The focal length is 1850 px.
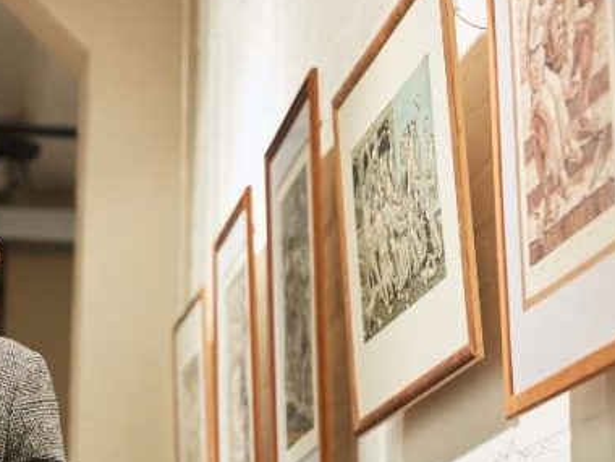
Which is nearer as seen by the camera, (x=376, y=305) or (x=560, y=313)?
(x=560, y=313)

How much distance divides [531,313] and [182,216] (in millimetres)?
3580

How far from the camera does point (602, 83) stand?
2121 millimetres

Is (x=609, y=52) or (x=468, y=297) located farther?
(x=468, y=297)

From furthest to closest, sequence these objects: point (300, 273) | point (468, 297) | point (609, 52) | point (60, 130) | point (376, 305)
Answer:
1. point (60, 130)
2. point (300, 273)
3. point (376, 305)
4. point (468, 297)
5. point (609, 52)

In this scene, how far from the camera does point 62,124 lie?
9080mm

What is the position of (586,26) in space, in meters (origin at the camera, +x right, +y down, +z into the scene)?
(0.33, -0.24, 2.18)

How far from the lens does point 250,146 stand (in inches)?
186

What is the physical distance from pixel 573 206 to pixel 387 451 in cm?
112

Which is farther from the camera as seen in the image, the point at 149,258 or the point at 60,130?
the point at 60,130

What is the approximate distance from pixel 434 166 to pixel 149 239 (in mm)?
3107

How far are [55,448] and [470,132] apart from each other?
89cm

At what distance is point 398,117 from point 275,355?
1025 millimetres

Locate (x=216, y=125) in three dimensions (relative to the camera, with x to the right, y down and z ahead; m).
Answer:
(-0.26, -0.30, 5.35)

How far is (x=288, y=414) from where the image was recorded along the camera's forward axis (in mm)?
3764

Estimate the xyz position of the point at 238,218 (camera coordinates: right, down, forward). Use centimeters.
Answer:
(-17, -3, 451)

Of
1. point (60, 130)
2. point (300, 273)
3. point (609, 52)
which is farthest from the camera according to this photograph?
point (60, 130)

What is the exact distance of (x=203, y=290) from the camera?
5036 millimetres

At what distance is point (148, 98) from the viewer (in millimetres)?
5966

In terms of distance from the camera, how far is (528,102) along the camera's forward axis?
2.38 meters

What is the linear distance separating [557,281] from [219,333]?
2545 mm

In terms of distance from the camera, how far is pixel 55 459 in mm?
2306

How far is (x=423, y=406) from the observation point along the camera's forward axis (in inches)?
119
